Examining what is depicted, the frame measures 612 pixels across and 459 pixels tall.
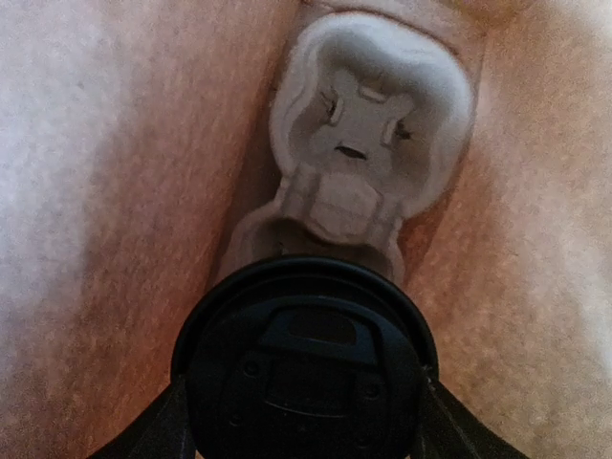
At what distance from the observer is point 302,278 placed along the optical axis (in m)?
0.089

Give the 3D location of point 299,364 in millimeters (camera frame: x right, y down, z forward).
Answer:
(0, 35, 80)

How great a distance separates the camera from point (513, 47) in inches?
4.80

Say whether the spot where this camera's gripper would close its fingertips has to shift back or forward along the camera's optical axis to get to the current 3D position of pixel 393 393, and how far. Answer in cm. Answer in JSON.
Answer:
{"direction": "back", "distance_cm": 1.7}

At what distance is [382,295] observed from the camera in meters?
0.090

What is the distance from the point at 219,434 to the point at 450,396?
0.061 metres

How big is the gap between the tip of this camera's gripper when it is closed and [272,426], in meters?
0.021

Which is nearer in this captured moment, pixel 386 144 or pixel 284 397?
pixel 284 397

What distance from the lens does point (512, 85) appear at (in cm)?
12.3

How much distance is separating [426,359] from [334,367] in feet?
0.097

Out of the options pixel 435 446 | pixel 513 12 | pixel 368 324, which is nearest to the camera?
pixel 435 446

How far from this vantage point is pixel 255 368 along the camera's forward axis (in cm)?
7.9

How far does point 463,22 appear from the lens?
14.6 cm

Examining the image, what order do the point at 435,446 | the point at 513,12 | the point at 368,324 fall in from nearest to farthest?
the point at 435,446 < the point at 368,324 < the point at 513,12

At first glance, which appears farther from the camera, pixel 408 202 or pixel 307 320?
pixel 408 202

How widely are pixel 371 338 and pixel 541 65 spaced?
0.131 metres

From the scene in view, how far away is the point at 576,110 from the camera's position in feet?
0.273

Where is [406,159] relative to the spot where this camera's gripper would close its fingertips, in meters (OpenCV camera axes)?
(0.059, -0.089, 0.080)

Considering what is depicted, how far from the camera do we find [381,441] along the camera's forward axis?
7.2cm

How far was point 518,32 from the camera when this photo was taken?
11.8 centimetres

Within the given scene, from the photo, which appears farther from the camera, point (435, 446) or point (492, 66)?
point (492, 66)

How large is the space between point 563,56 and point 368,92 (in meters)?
0.104

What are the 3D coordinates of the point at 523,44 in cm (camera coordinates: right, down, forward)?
(10.7, -8.6, 11.5)

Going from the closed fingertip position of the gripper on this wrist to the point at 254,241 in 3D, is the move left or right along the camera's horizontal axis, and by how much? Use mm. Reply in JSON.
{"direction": "left", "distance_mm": 24}

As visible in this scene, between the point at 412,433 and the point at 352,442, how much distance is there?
0.017 meters

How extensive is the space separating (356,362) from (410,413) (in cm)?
2.3

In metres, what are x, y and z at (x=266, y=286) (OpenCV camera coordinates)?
(-0.009, 0.016, 0.089)
